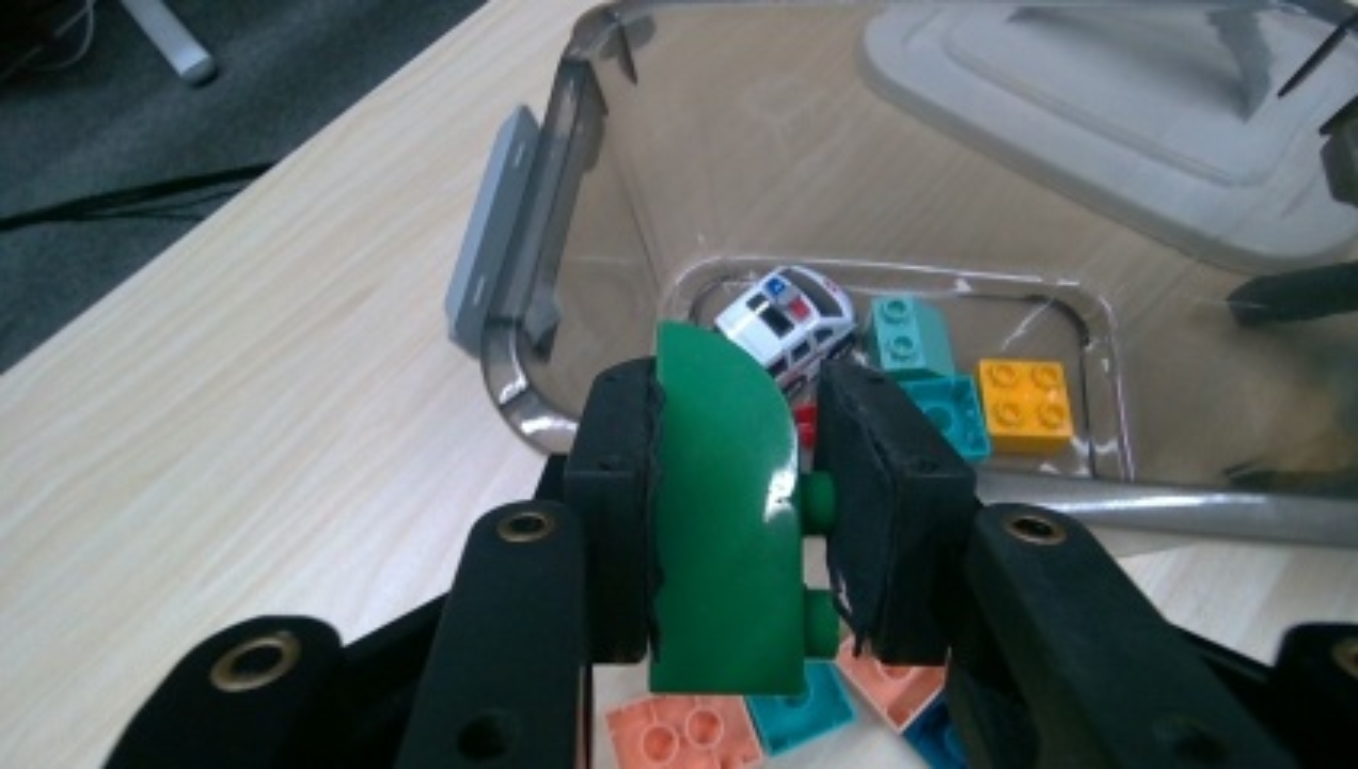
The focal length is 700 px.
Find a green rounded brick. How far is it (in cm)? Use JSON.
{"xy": [728, 517], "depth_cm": 9.2}
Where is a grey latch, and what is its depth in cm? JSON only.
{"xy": [488, 241], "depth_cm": 21.0}
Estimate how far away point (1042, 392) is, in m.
0.265
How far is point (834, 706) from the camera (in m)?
0.233
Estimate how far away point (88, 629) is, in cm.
29.1
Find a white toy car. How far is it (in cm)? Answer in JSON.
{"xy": [792, 315], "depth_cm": 27.0}
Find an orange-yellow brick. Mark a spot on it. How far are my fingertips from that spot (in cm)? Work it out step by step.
Where the fingertips would meet: at (737, 431), depth ≈ 11.4 cm
Orange-yellow brick: at (1029, 398), depth ≈ 26.5 cm
Ahead = object depth - fingertip depth = 26.5 - 11.4 = 15.1 cm
Right of the fingertips ≈ 12.5 cm
Down from the fingertips ≈ -0.2 cm
Straight-line distance = √(ahead² + right² + down²) = √(15.1² + 12.5² + (-0.2)²) = 19.6 cm
